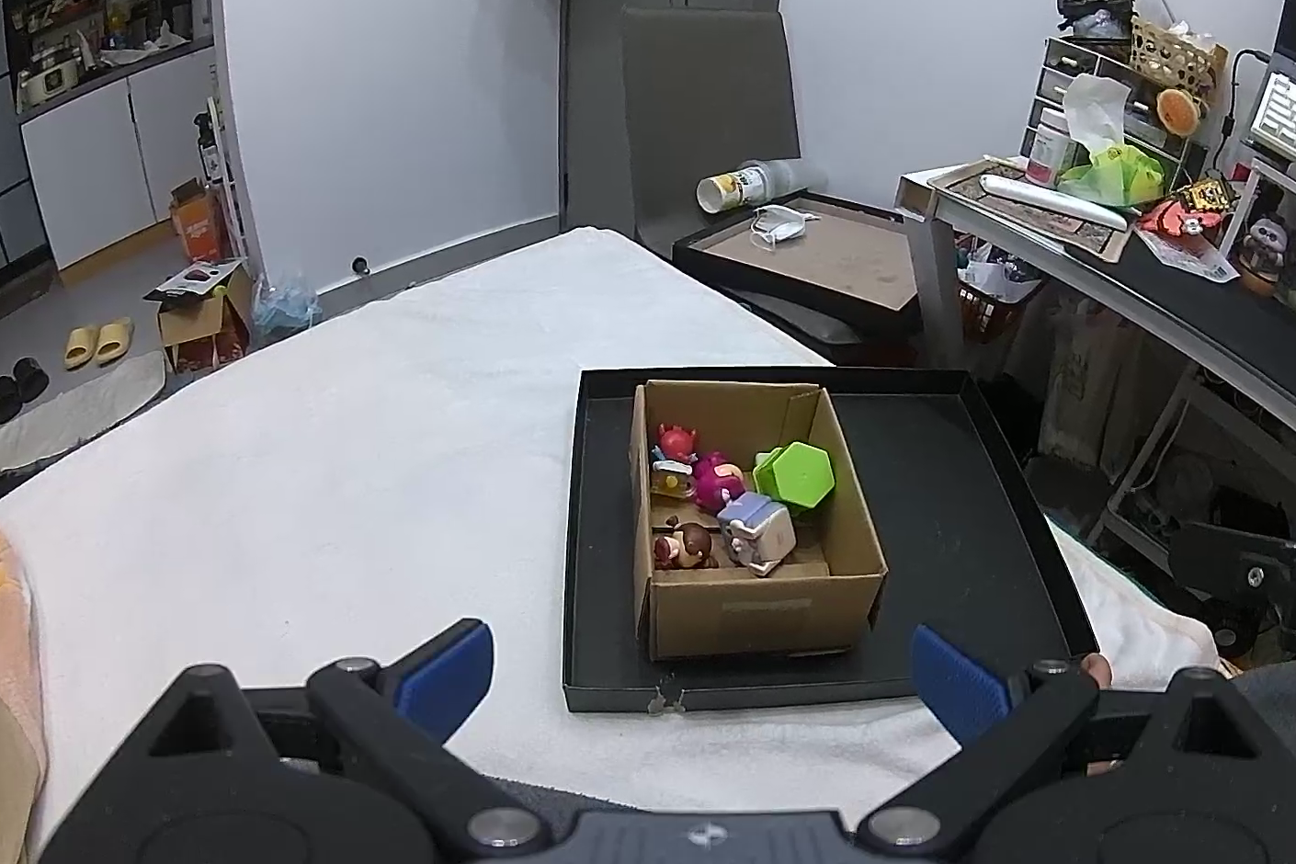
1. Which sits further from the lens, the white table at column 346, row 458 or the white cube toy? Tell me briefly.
The white table.
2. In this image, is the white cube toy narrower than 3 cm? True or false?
False
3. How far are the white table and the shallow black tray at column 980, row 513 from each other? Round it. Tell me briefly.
About 60 cm, straight-line.
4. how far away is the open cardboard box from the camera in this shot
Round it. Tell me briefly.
42 cm or so.
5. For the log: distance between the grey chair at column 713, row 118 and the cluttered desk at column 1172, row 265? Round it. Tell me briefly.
Best guess: 79 cm.
